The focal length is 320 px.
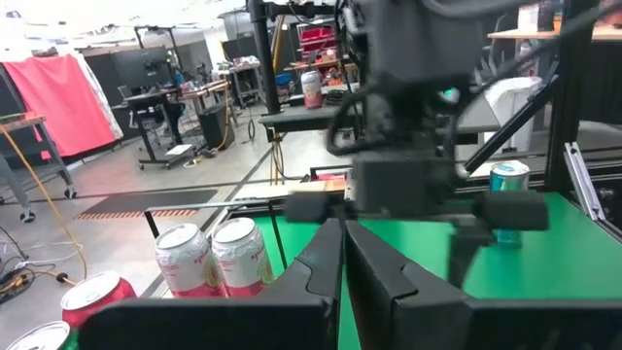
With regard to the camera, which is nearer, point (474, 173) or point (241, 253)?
point (241, 253)

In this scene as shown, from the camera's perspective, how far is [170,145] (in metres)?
4.558

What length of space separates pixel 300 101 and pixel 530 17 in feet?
9.865

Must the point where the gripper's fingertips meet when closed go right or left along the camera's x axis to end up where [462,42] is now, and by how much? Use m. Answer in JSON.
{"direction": "right", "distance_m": 0.072}

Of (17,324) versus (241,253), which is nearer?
(241,253)

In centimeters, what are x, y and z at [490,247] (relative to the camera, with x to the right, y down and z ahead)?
(29.4, 11.6, 52.0)

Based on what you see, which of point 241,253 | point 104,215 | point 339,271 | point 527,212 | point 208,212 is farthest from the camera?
point 104,215

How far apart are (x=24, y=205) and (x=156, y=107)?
1794 mm

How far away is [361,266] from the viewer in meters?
0.080

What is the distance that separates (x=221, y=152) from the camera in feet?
13.941

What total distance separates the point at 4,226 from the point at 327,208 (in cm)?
434.5

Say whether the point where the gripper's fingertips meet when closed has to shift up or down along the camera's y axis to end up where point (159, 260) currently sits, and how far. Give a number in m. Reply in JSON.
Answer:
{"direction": "down", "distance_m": 0.083}

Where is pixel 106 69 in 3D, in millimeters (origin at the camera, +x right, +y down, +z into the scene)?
(-3014, -1574, 4527)

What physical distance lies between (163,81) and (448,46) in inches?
175.35

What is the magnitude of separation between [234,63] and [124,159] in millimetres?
2232

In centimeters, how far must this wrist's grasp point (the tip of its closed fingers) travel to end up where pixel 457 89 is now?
13.6

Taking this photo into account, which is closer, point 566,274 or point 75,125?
point 566,274

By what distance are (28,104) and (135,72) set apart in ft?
4.780

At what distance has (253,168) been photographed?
136.67 inches

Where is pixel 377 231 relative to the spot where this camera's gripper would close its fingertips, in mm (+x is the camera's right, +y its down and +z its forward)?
(115, 87, 509)

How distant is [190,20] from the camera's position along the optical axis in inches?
185.58

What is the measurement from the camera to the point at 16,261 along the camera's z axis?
251.0 centimetres

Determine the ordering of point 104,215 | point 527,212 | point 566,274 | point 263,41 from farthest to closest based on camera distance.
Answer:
1. point 104,215
2. point 263,41
3. point 566,274
4. point 527,212

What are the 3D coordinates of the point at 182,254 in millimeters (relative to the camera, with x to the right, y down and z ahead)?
(-162, 94, 386)

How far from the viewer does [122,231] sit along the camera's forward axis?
265.7 cm

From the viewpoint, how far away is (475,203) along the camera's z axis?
221 millimetres

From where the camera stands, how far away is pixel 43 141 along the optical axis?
3655mm
